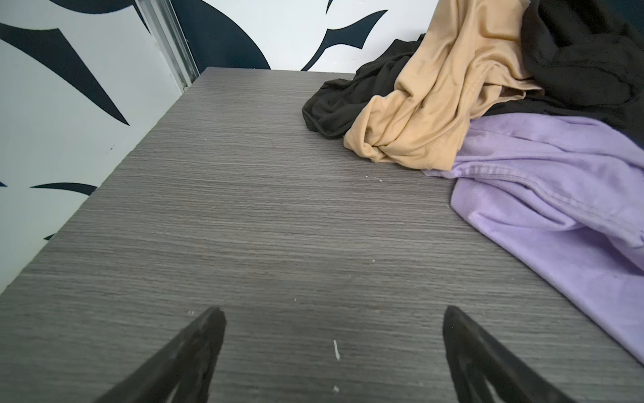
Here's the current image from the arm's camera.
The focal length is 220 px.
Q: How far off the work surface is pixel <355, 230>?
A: 0.0 inches
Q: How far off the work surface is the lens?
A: 6.6 inches
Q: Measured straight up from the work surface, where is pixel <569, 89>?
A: 2.7 inches
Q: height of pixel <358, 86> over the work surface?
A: 1.8 inches
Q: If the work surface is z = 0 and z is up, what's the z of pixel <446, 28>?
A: 3.9 inches
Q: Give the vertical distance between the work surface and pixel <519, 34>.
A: 3.9 inches
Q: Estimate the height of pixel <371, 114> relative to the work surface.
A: 2.2 inches
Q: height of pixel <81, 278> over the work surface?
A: 0.0 inches
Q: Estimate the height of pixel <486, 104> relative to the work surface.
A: 2.1 inches
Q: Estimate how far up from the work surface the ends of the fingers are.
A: 2.5 inches
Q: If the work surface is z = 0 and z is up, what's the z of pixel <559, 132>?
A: 2.0 inches
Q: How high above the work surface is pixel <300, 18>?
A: 2.6 inches
